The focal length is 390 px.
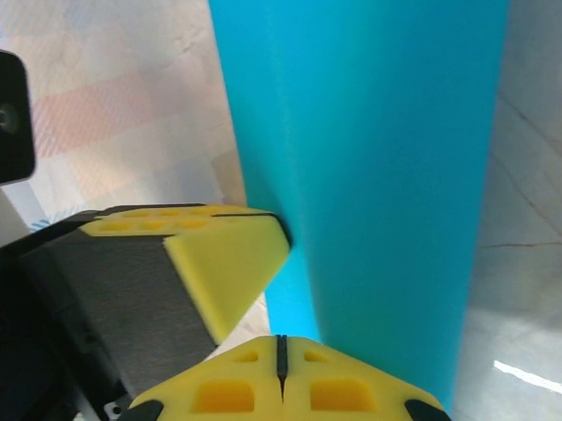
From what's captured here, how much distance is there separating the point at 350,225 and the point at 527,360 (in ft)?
0.167

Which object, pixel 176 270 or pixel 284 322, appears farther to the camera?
pixel 284 322

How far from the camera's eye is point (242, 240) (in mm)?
116

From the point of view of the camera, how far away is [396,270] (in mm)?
96

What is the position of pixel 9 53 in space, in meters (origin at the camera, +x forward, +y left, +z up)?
(0.126, 0.090, 0.052)

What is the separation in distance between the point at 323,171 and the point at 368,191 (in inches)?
0.55

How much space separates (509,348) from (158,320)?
9.0 centimetres

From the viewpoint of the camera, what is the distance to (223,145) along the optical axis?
13.8 centimetres

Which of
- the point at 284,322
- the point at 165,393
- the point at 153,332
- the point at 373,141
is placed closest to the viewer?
the point at 165,393

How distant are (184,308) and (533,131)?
3.60 inches

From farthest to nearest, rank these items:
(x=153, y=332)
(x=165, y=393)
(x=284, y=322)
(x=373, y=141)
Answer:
(x=284, y=322), (x=153, y=332), (x=373, y=141), (x=165, y=393)

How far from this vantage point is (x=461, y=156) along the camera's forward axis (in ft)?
0.240

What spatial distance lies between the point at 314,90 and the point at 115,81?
0.128 meters

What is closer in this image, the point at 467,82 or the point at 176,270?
the point at 467,82

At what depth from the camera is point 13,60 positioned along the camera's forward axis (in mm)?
127

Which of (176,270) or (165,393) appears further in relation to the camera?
(176,270)

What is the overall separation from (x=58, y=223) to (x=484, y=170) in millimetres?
131

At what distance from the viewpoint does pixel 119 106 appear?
19.0cm

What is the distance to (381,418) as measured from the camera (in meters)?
0.057

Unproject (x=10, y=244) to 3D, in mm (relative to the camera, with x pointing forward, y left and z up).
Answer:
(115, 82, -10)

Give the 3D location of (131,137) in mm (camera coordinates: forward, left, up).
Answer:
(196, 77, 38)

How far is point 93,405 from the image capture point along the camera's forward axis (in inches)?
4.72

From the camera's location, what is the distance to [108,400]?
0.408ft
